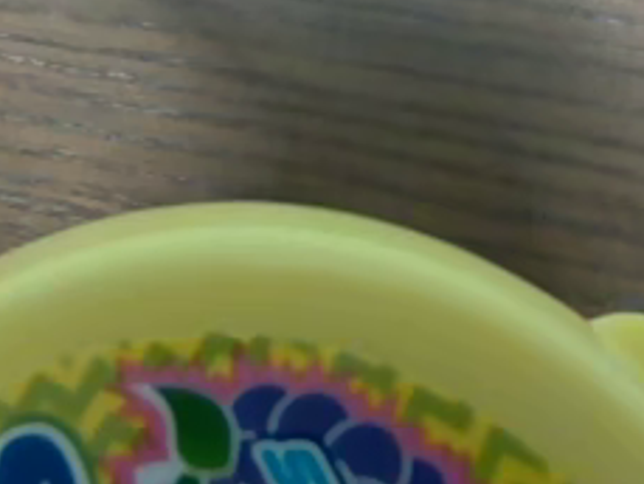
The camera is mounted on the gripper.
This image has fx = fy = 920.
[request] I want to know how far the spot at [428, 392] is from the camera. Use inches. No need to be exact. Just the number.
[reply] 3
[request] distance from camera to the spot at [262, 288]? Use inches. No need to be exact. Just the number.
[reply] 3
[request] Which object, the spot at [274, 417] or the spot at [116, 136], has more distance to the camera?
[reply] spot at [116, 136]
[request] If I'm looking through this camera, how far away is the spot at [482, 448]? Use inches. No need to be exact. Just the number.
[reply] 3
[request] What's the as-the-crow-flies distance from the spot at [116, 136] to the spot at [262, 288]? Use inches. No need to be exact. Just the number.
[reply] 3
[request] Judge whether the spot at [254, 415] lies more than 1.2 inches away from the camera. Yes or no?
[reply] Yes
